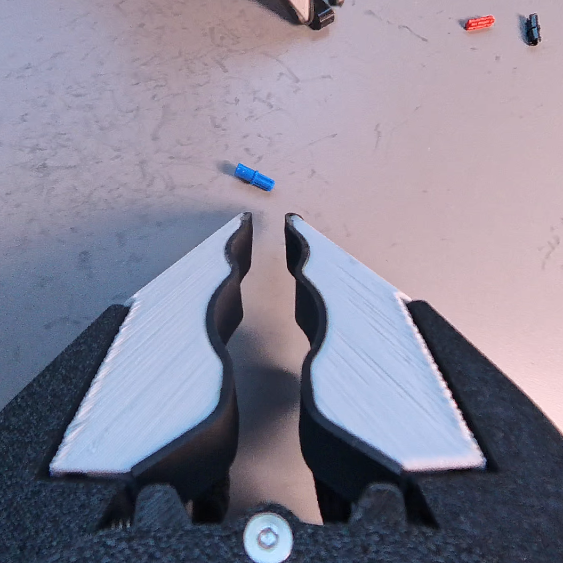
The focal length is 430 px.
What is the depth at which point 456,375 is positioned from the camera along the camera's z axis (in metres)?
0.080

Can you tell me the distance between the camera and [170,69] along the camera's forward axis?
0.552 feet

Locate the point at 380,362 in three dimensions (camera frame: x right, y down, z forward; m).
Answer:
(0.019, 0.015, 0.082)

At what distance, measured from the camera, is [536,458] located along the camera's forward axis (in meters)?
0.067

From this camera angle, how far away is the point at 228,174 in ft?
0.539

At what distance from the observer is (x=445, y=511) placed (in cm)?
6.1

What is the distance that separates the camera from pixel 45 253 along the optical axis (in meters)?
0.143

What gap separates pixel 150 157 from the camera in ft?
0.520

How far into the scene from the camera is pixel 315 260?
0.111 m

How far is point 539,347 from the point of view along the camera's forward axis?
0.178m

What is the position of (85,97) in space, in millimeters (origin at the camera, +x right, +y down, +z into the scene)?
(-75, -71, 158)
